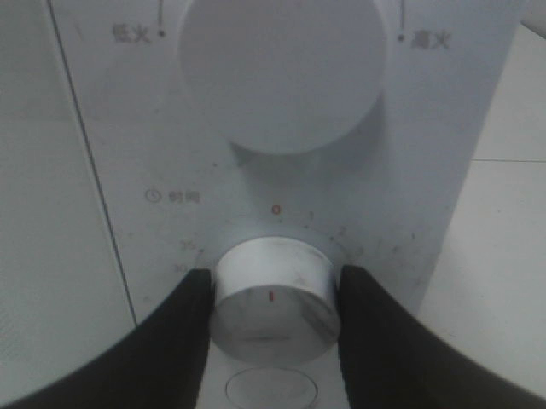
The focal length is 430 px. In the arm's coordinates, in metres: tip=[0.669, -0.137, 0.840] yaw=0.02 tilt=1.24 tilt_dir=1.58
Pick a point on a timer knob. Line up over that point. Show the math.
Timer knob: at (273, 302)
Where the gripper would land: (273, 298)
Error right in the image ≈ -0.001 m
Error up in the image ≈ -0.008 m
Image right, in the arm's axes = (cos(yaw), sin(yaw)) = (cos(0.02), sin(0.02)) = (1.000, 0.020)
Image up, in the arm's axes = (-sin(yaw), cos(yaw)) = (-0.020, 1.000)
Move = error right * image right + error up * image up = -0.001 * (1.000, 0.020) + (-0.008) * (-0.020, 1.000) = (-0.001, -0.008) m
Target = tip + move = (0.669, -0.137) + (-0.001, -0.008) = (0.668, -0.145) m
Distance to move = sqrt((-0.001)^2 + (-0.008)^2) = 0.008 m
Lined up already (within 0.02 m)? 0.008 < 0.02, so yes
